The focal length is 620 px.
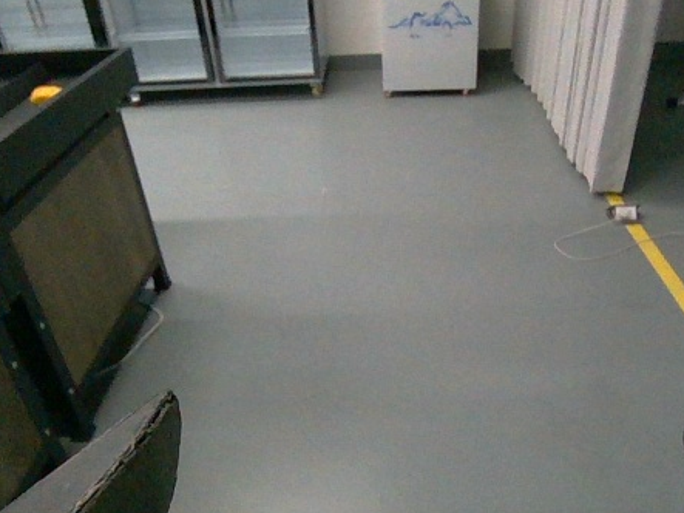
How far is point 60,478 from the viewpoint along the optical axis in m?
0.079

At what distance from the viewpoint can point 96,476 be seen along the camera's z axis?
0.078 m

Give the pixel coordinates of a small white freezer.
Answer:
(428, 8)

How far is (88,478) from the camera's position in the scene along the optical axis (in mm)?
77

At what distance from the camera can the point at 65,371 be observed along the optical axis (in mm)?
1220

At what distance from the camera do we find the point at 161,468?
0.091 meters
